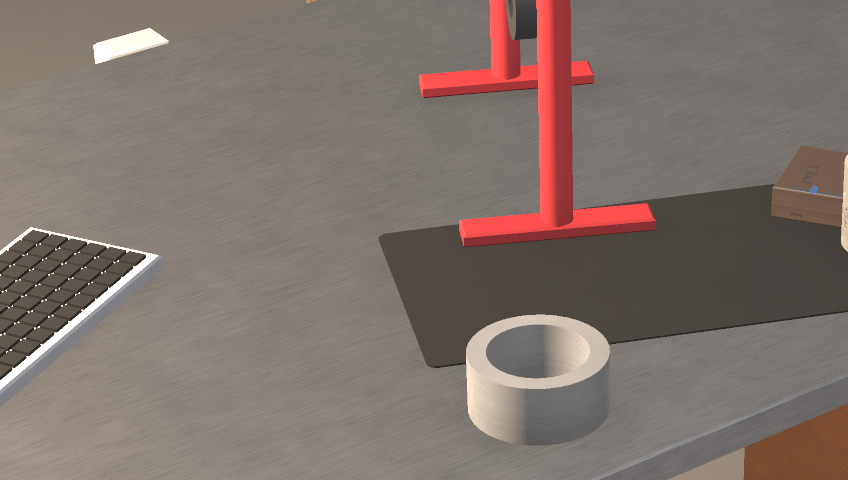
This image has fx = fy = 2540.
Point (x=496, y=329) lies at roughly 1.88 meters from the camera.
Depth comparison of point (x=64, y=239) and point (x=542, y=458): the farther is point (x=64, y=239).
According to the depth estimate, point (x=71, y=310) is 1.99 meters from the camera.
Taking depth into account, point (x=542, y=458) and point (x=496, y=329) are 0.12 meters apart.
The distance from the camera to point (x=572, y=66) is 2.36 meters.
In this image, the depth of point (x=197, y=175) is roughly 2.23 meters.
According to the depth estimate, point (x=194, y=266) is 2.08 meters from the camera.
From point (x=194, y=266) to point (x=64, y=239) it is 0.11 meters.
